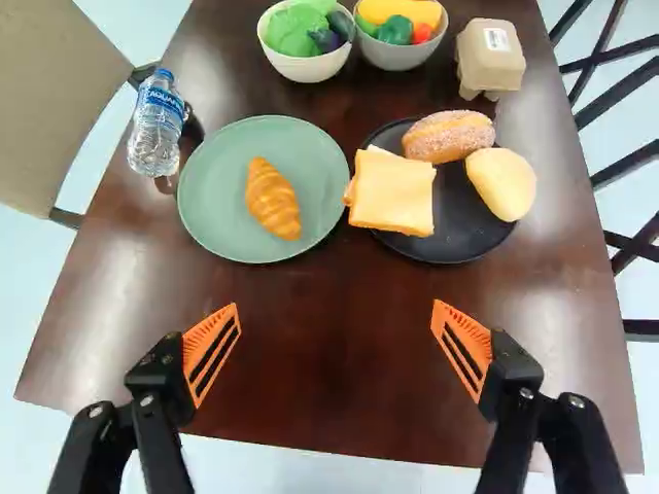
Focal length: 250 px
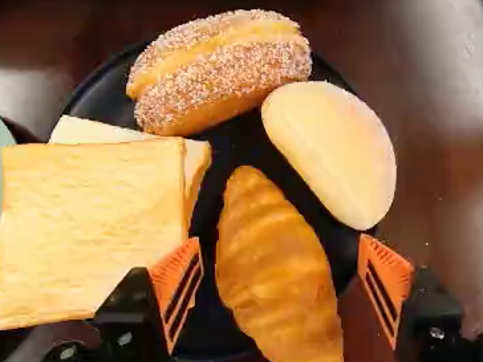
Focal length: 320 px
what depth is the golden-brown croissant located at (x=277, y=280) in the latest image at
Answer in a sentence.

The distance from the camera to the golden-brown croissant located at (x=277, y=280) in the latest image is 172 mm.

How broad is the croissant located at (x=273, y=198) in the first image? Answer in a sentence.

A grasp on the croissant located at (x=273, y=198) in the first image requires a jaw opening of about 67 mm.

